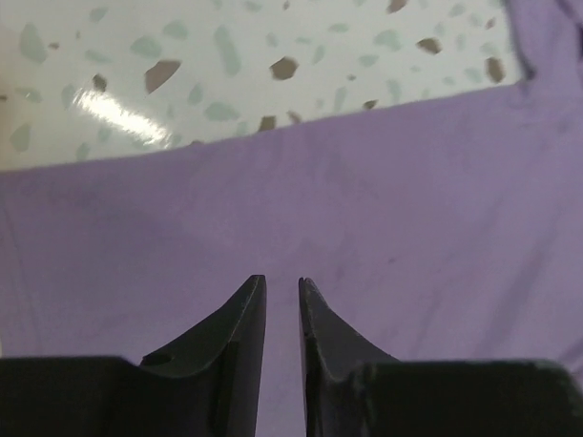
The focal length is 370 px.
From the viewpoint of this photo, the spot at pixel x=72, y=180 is 22.9 cm away.
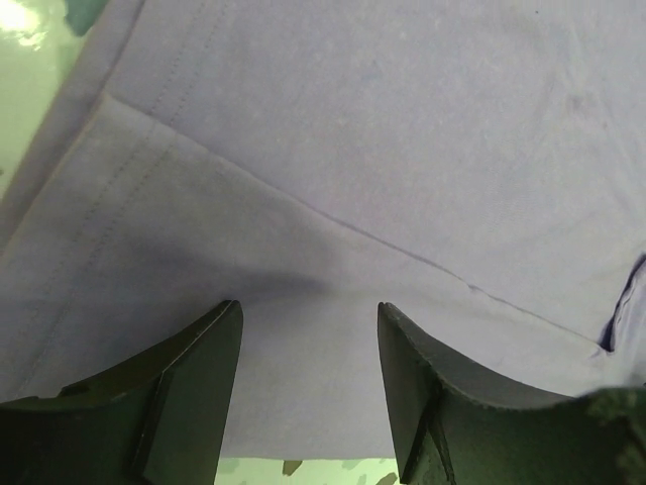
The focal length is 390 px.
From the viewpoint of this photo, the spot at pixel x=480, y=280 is 23.5 cm away.
